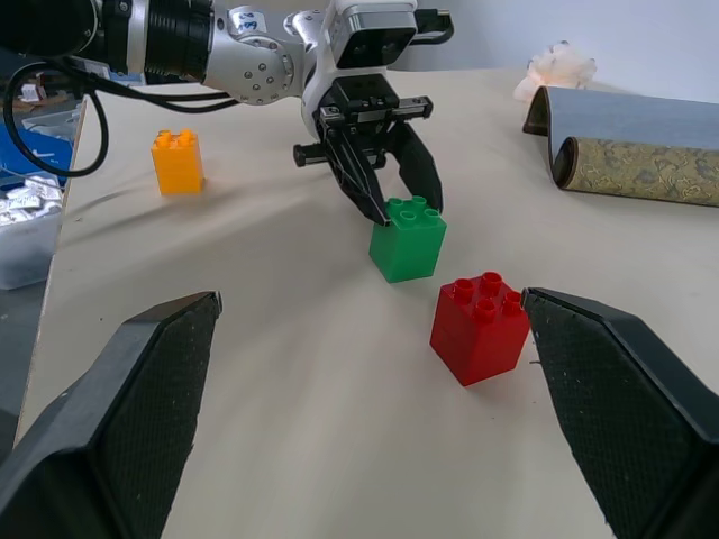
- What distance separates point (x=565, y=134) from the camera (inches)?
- 17.5 in
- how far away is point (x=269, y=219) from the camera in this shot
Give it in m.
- 0.323 m
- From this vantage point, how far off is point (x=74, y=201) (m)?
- 0.331 m
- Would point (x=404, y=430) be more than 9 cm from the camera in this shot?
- yes
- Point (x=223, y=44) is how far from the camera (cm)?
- 29.9 cm
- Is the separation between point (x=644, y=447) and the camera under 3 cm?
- no
